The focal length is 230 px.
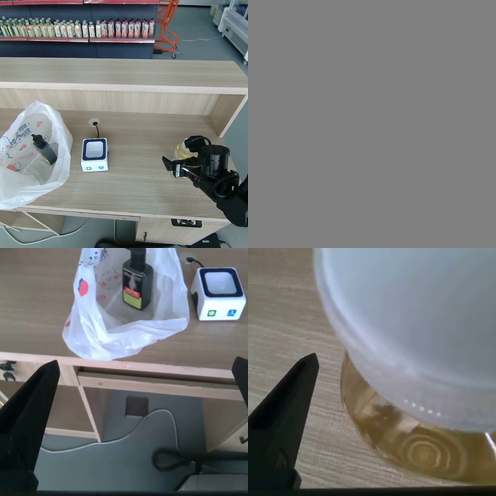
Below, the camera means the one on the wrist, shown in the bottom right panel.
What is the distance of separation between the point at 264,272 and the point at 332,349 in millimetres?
146

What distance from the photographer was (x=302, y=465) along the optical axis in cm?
19.7

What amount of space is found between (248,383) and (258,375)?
12 mm

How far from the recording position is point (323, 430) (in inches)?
7.98

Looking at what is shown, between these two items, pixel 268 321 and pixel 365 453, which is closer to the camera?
pixel 365 453

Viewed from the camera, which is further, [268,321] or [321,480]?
[268,321]

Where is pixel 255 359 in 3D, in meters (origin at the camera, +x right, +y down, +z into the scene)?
(-0.121, -0.013, 0.243)

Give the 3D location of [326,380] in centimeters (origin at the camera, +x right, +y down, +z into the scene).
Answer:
(-4.3, 0.8, 21.8)

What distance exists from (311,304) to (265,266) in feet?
0.305

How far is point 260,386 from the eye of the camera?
231 millimetres

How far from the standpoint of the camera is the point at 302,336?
240 mm

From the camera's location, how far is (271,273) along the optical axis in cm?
27.9

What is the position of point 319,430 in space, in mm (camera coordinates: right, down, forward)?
(-46, 52, 204)

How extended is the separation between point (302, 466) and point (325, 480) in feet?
0.080

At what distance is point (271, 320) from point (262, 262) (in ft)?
0.300

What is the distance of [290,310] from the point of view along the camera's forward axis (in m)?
0.254

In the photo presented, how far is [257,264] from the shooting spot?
0.290 m

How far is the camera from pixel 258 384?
0.232 meters

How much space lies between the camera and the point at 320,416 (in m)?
0.208

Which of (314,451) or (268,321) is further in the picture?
(268,321)

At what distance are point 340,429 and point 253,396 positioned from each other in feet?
0.315
